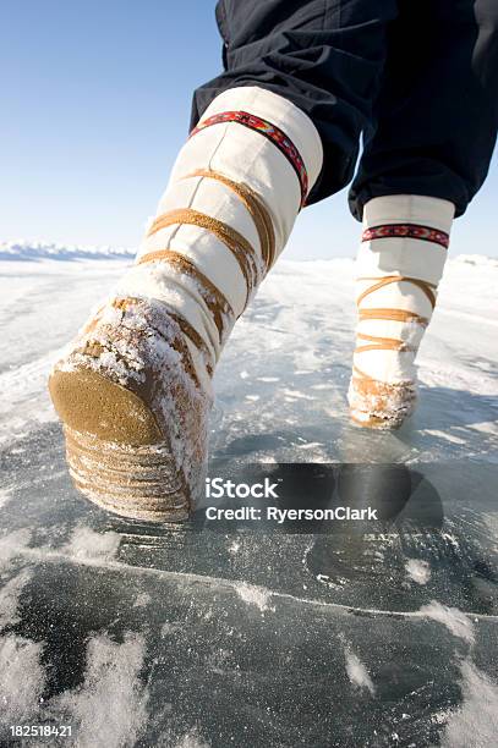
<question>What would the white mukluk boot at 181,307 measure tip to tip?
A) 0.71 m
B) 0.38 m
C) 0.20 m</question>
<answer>B</answer>
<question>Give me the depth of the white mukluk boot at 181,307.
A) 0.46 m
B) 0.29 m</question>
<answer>A</answer>
